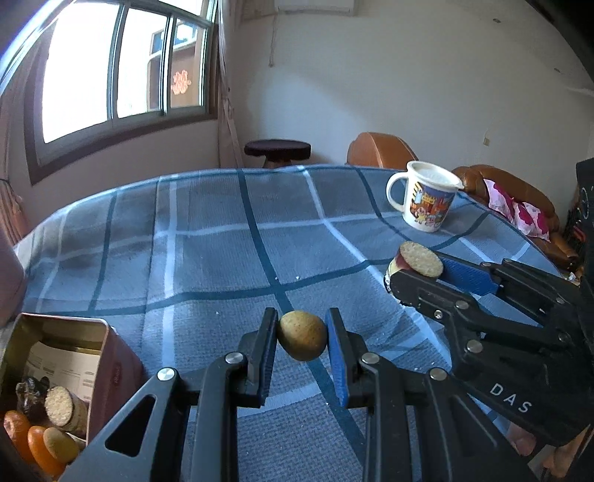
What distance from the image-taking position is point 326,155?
2309mm

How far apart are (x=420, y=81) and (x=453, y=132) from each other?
2.208ft

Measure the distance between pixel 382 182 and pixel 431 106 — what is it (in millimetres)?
2332

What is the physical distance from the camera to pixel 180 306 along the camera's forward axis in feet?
0.585

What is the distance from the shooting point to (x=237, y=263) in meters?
0.239

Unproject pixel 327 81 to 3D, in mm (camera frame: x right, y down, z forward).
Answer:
(292, -1782, 1816)

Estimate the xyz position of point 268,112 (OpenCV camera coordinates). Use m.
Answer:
(-0.332, -1.548, 2.100)

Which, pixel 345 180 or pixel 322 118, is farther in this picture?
pixel 322 118

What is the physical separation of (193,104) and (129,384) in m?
2.327

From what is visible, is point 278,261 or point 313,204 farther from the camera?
point 313,204

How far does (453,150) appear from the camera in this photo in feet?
6.373

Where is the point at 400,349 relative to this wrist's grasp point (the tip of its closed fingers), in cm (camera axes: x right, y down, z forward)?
(8.4, 4.3, 3.4)

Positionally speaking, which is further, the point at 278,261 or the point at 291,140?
the point at 291,140

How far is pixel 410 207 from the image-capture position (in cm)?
34.1

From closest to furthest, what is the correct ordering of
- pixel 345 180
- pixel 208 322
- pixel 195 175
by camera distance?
pixel 208 322 → pixel 195 175 → pixel 345 180

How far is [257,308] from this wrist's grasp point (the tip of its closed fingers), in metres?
0.073

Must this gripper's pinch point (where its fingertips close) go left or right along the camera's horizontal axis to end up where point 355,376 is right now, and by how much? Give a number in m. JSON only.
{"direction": "right", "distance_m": 0.021}

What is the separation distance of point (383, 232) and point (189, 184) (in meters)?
0.294

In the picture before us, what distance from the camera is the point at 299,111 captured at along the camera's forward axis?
2.059 meters

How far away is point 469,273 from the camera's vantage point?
4.60 inches

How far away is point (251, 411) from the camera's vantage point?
0.390ft

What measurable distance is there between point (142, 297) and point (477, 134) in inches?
120.00

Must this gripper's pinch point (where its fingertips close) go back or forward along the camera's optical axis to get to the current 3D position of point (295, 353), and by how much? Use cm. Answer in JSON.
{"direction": "back", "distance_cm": 2.7}

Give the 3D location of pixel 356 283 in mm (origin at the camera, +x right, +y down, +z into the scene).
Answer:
(58, 28, 226)

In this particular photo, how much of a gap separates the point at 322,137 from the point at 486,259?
2306mm

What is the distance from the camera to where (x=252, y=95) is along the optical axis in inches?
78.55

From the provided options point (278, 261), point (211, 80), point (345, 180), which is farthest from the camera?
point (211, 80)
